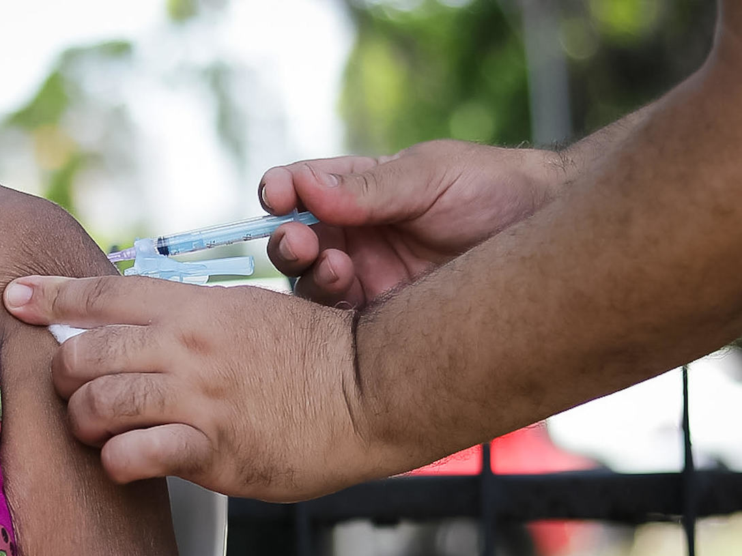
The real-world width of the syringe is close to 0.8 cm.
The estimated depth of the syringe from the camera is 61.1 cm.
